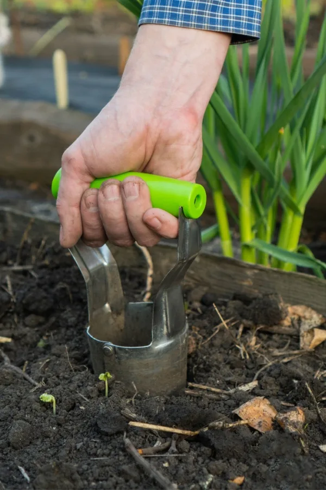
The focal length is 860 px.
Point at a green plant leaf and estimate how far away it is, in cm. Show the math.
Pixel: (248, 149)
Opposite edges: (211, 98), (296, 213)
Size in the image = sqrt((296 - 211)^2 + (213 - 98)^2) = 143 px
True size ≈ 12.7 cm
Distance from the camera = focal length * true size / size in the image = 860 * 12.7 / 143 = 76.4 cm
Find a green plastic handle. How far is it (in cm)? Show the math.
Pixel: (160, 192)
Opposite edges: (55, 176), (205, 200)
Size in the image = sqrt((205 - 55)^2 + (200 - 176)^2) = 152 px
True size ≈ 11.6 cm
Distance from the camera = focal length * true size / size in the image = 860 * 11.6 / 152 = 65.6 cm
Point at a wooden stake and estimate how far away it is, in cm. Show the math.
Pixel: (61, 78)
Opposite edges: (58, 49), (63, 108)
Size in the image = sqrt((63 - 58)^2 + (108 - 49)^2) = 59 px
True size ≈ 10.9 cm
Distance from the camera = focal length * true size / size in the image = 860 * 10.9 / 59 = 158.9 cm
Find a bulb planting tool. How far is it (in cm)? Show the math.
Pixel: (143, 323)
Opposite edges: (130, 392), (160, 176)
Size in the image = sqrt((160 - 130)^2 + (392 - 176)^2) = 218 px
True size ≈ 17.8 cm
Distance from the camera = focal length * true size / size in the image = 860 * 17.8 / 218 = 70.2 cm
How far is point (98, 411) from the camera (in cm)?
66.5
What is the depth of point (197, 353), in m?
0.761
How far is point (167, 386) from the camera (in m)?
0.708
